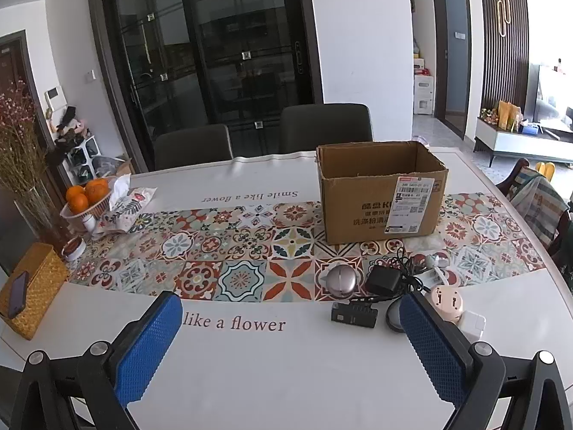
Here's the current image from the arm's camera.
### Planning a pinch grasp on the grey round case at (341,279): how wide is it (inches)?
Probably around 2.0 in.

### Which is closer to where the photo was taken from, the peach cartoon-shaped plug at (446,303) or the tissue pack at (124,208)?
Going with the peach cartoon-shaped plug.

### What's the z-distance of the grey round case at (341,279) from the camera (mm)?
It's about 414 mm away.

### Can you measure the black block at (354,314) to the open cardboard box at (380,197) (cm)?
The distance is about 20.1 cm.

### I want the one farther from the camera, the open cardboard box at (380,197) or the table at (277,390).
The open cardboard box, it's more distant.

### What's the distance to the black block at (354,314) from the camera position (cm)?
The camera is 36.3 cm from the black block at (354,314).

